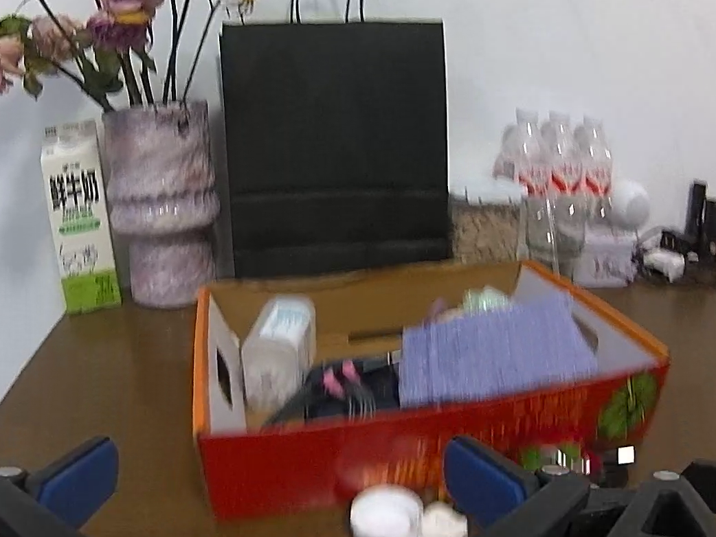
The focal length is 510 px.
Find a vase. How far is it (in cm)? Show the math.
Location: (162, 200)
Edges: (110, 213), (218, 200)
Size in pixels = √((218 − 110)² + (213 − 200)²) = 109 px
True size ≈ 12.8 cm
Depth = focal length × true size / size in pixels = 510 × 12.8 / 109 = 59.9 cm
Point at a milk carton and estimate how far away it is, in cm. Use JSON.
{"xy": [78, 224], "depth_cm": 58.0}
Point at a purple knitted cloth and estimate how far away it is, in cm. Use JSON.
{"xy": [528, 345], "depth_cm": 33.0}
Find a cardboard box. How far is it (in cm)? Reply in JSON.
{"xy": [280, 470], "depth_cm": 27.2}
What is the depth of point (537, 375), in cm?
30.7
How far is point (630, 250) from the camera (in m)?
0.59
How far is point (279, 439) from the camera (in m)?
0.26
